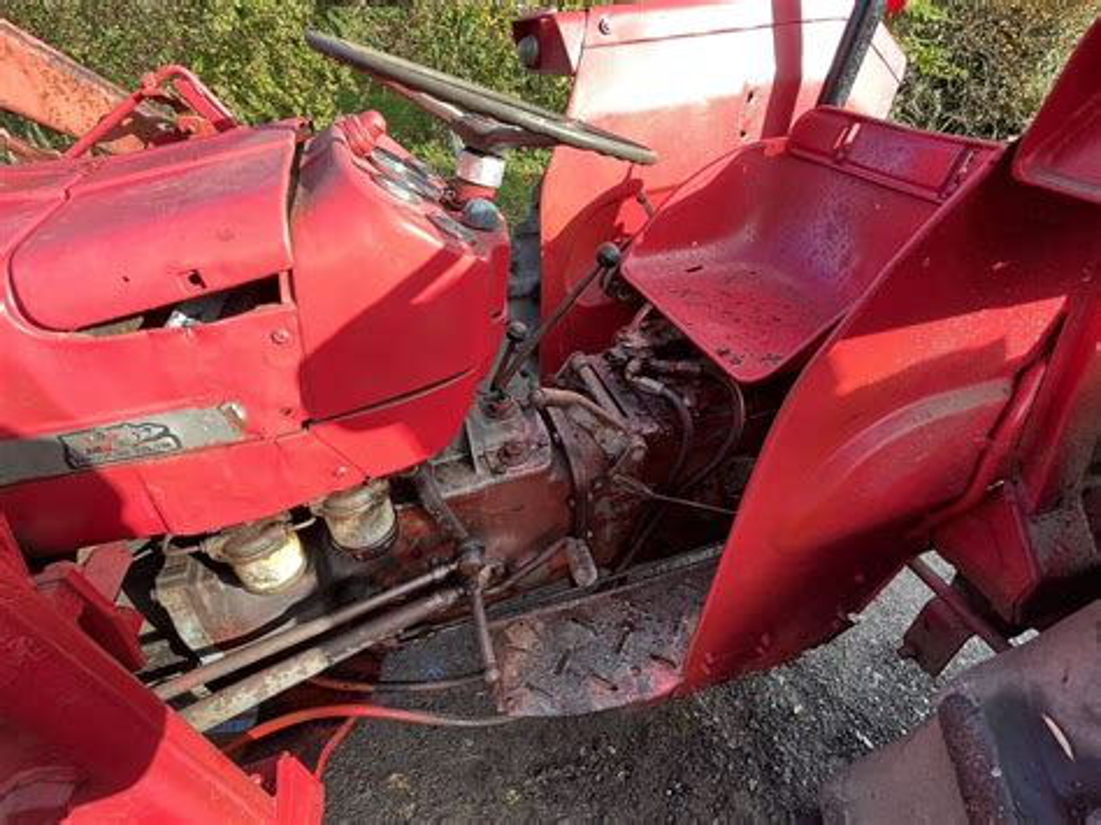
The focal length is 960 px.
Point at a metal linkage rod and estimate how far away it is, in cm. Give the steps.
Position in the image: (296, 635)
Opposite edges: (156, 693), (456, 565)
Size in pixels = sqrt((456 - 156)^2 + (693 - 565)^2) = 326 px
Actual size ≈ 37.1 cm
Depth = focal length * actual size / size in pixels = 960 * 37.1 / 326 = 109.3 cm
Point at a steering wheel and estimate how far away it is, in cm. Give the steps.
Position in the image: (479, 105)
Opposite edges: (307, 40), (651, 161)
Size in pixels = sqrt((651 - 307)^2 + (161 - 40)^2) = 365 px
Actual size ≈ 37.8 cm
Depth = focal length * actual size / size in pixels = 960 * 37.8 / 365 = 99.4 cm
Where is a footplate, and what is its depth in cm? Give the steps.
Position in the image: (600, 649)
Opposite edges: (500, 686), (702, 605)
Size in pixels = sqrt((702 - 500)^2 + (686 - 605)^2) = 218 px
Actual size ≈ 28.0 cm
Depth = focal length * actual size / size in pixels = 960 * 28.0 / 218 = 123.3 cm
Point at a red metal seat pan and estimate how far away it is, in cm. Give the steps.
Position in the image: (790, 235)
Opposite edges: (665, 314), (958, 138)
Size in pixels = sqrt((958 - 665)^2 + (314 - 138)^2) = 342 px
Actual size ≈ 50.8 cm
Depth = focal length * actual size / size in pixels = 960 * 50.8 / 342 = 142.6 cm
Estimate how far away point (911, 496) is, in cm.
109.1
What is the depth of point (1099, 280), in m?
1.002
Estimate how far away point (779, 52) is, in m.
1.645
